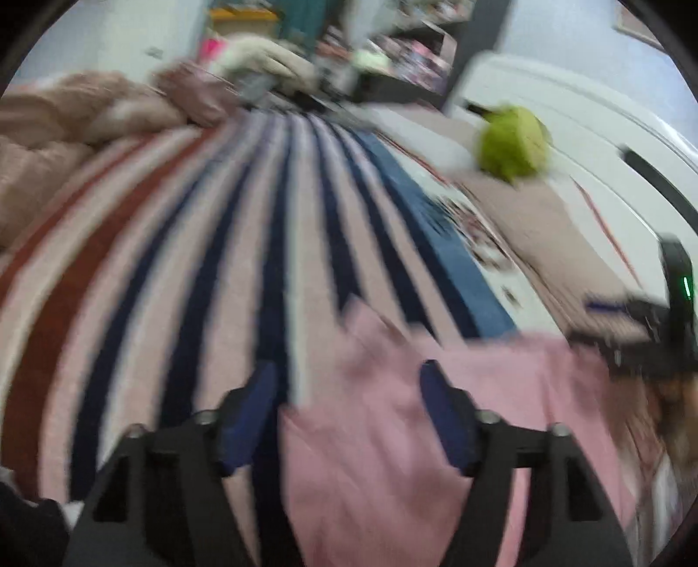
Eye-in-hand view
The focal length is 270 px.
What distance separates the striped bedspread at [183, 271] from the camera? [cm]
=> Approx. 22.0 cm.
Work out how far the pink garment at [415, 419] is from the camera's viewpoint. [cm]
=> Approx. 16.8 cm.
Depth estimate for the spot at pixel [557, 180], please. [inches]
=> Approx. 21.8 in.
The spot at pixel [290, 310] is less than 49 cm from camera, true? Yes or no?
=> Yes.
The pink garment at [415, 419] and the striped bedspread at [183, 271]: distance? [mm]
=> Approx. 236 mm.
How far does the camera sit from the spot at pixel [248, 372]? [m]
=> Approx. 0.174 m.
